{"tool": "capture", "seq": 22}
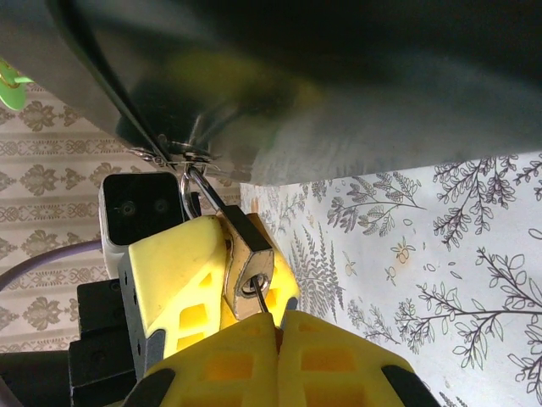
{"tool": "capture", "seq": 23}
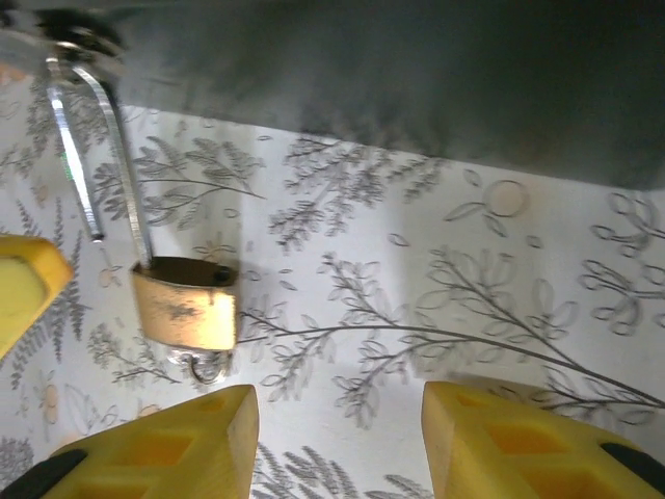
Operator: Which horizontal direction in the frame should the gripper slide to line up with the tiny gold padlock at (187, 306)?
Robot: left
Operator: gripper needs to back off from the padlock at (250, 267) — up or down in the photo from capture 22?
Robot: down
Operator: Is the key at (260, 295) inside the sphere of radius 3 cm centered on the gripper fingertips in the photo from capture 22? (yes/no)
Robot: yes
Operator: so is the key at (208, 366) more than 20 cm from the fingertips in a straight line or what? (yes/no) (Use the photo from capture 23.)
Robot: no
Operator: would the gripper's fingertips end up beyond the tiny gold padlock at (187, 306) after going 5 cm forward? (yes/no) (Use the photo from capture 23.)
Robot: yes
